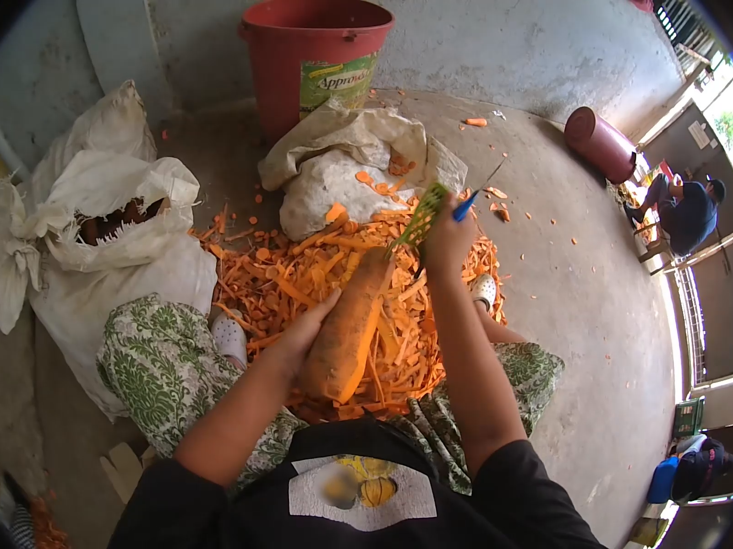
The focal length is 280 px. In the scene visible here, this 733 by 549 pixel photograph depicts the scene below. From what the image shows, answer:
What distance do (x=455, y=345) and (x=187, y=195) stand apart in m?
0.427

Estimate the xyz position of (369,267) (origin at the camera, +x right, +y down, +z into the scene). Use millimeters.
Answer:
(4, -8, 344)

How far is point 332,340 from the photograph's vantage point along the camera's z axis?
0.288 m

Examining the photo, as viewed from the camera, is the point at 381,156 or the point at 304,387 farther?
the point at 381,156

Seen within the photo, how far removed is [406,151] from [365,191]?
0.251 meters

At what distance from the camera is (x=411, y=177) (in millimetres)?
917

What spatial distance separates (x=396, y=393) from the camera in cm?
53.3

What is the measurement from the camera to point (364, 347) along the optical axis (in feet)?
0.957

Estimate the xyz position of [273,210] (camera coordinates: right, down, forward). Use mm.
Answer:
(-296, -206, 858)

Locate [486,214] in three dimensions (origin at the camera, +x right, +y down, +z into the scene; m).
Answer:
(0.488, -0.247, 1.057)

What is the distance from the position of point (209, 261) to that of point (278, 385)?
524mm

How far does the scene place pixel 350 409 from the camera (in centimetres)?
51.4

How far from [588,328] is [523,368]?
1041 millimetres

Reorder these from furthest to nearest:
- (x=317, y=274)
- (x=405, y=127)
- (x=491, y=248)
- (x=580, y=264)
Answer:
(x=580, y=264) > (x=491, y=248) > (x=405, y=127) > (x=317, y=274)

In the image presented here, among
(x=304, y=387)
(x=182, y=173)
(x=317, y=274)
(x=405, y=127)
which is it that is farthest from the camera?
(x=405, y=127)

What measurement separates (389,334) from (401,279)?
0.132 meters

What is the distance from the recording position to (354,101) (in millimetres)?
773

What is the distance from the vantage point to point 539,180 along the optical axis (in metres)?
1.269

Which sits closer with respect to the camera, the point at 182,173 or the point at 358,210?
the point at 182,173

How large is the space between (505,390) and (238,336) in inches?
24.23

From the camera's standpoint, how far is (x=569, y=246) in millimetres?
1143

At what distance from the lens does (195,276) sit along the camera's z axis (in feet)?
1.823
